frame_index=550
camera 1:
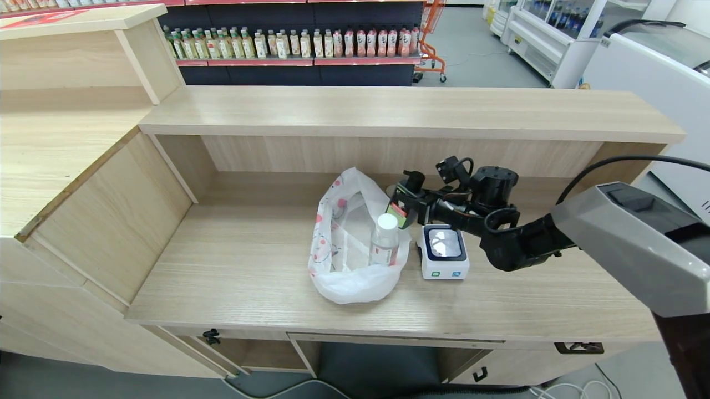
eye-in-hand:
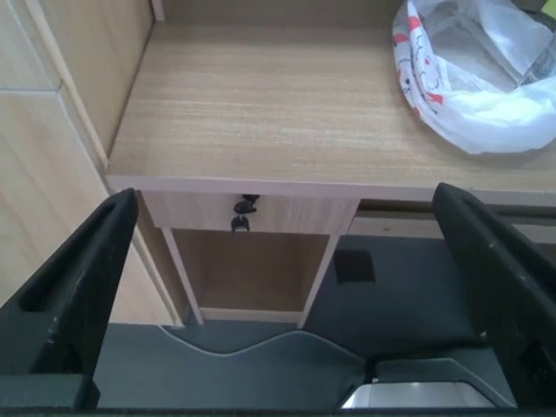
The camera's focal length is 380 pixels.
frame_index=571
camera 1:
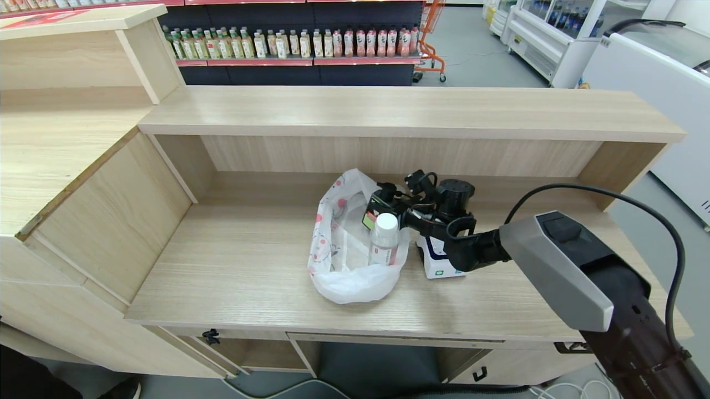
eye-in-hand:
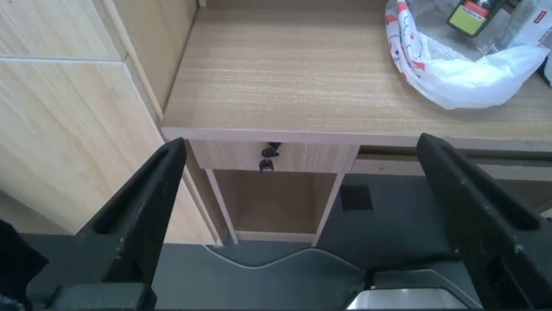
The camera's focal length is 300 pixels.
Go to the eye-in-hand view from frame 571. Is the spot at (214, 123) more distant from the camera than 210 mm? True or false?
true
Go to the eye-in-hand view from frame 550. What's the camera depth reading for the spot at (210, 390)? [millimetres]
964 mm
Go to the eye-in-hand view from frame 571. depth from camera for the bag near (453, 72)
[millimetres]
436 mm
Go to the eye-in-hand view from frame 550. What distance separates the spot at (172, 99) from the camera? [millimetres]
514 mm
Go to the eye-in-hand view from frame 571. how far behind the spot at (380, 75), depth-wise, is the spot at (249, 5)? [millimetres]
111 mm
